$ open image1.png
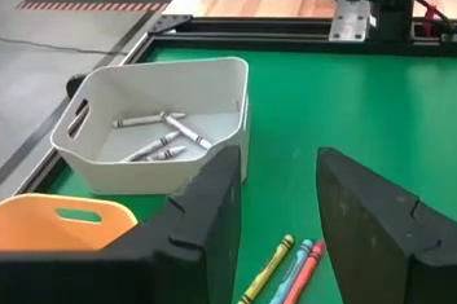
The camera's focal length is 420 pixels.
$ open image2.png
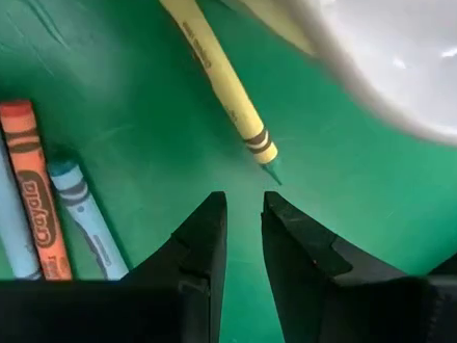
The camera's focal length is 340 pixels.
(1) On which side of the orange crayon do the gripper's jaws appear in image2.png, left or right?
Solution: right
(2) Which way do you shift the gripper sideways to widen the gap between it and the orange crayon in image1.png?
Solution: left
